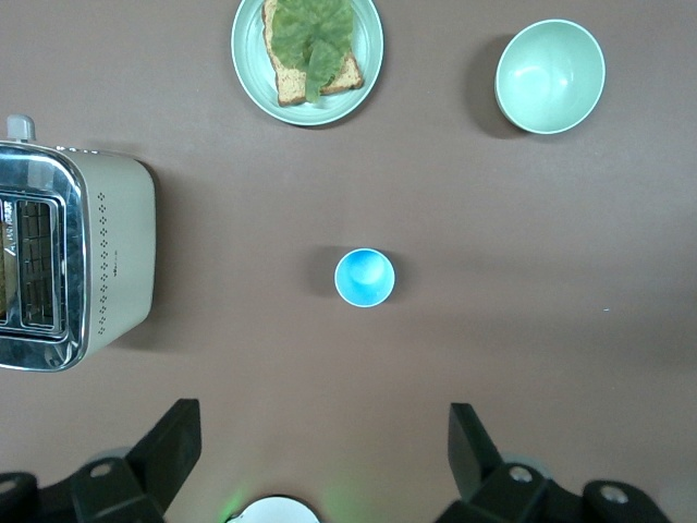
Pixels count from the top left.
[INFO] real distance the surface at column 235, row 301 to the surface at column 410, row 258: 27.1 cm
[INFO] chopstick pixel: Chopstick not found
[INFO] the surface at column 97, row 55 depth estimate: 57.9 cm
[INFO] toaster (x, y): column 118, row 251
